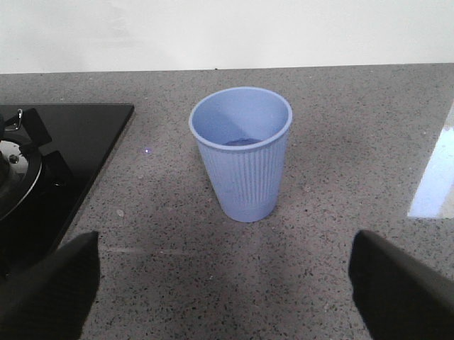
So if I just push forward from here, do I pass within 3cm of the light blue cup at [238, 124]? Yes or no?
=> yes
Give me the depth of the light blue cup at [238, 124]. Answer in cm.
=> 32
